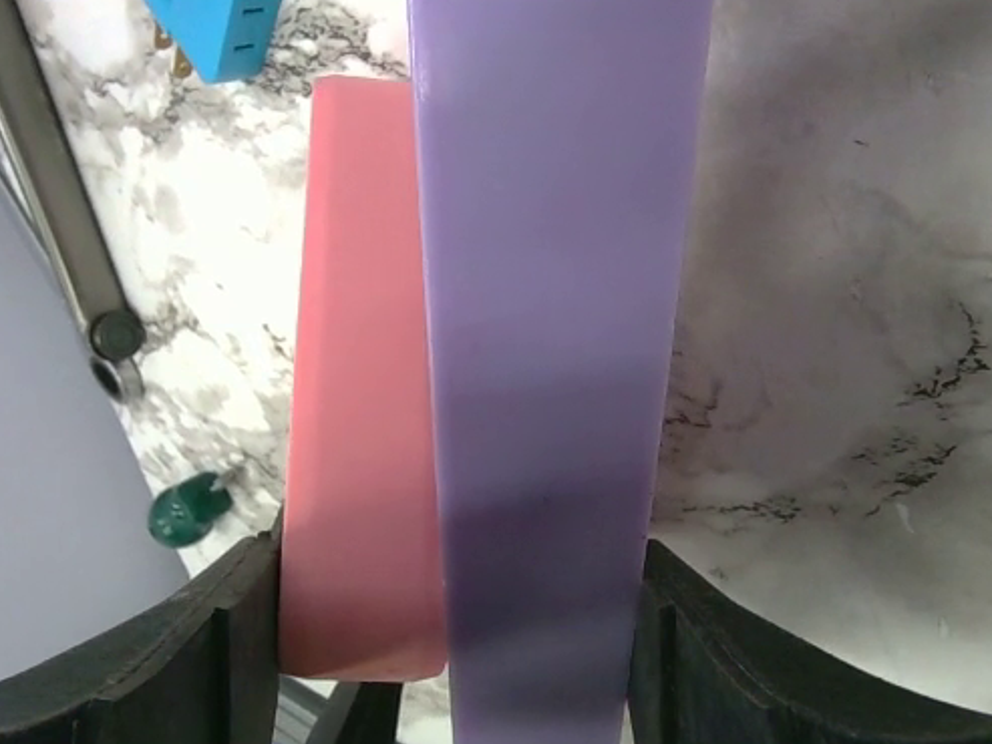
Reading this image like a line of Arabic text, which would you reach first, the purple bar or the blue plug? the purple bar
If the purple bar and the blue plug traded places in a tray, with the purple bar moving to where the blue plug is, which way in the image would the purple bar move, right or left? left
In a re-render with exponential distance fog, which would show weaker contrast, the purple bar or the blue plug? the blue plug
